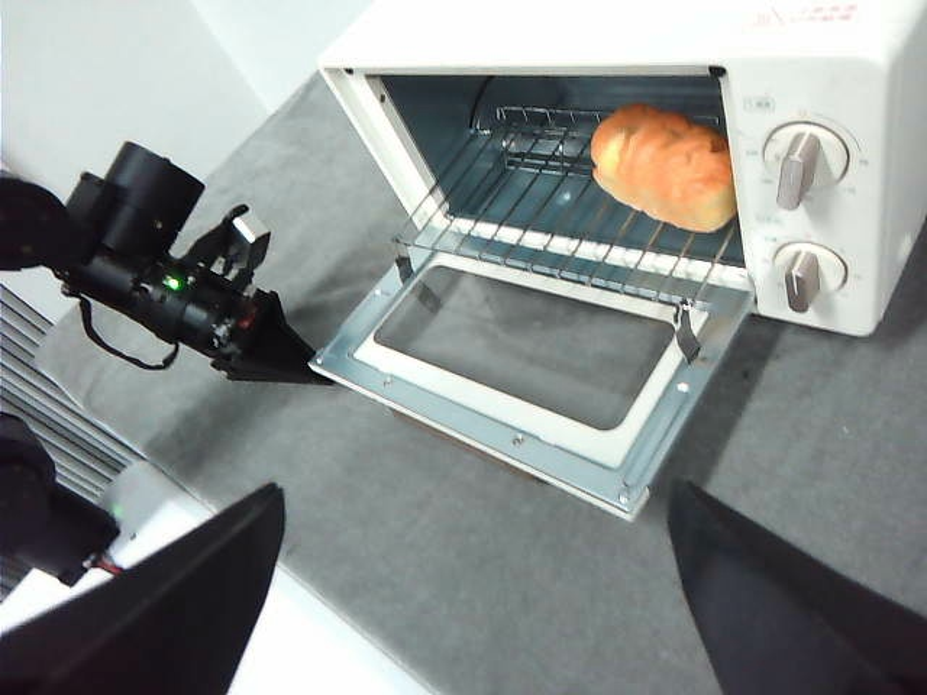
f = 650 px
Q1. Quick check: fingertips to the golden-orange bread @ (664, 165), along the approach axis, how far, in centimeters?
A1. 29 cm

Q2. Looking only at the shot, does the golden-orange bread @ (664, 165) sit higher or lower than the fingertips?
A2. higher

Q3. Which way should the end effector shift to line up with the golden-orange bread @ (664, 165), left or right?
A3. right

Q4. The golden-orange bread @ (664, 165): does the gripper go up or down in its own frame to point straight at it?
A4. up

